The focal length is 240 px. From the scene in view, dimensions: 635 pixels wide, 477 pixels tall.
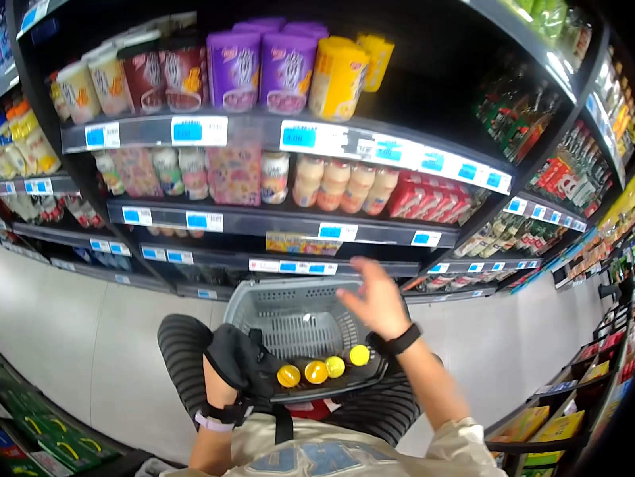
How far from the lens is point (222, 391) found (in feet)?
0.918

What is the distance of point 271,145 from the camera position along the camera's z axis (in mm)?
345

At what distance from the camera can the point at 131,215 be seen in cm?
41.6

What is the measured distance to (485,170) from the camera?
1.121 ft

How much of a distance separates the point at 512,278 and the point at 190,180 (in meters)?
1.670

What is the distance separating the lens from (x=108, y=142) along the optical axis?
0.239 metres

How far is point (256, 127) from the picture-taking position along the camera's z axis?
0.996 feet

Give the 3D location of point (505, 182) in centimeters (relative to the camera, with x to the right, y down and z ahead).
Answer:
(37.2, -10.1, 36.2)

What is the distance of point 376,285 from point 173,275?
2.578 feet

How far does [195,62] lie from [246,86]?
73 millimetres

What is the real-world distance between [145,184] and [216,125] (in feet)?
0.853

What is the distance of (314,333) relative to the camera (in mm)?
965

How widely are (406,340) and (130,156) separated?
549mm

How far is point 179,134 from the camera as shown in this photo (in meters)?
0.263

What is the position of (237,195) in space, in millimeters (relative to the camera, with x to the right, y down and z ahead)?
(-153, -82, 442)

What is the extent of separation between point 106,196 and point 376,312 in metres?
0.602

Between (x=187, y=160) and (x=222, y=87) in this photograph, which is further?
(x=187, y=160)

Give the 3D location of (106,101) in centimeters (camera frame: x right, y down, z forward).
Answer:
(-30.0, -19.5, 20.7)

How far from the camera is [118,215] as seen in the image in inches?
16.10
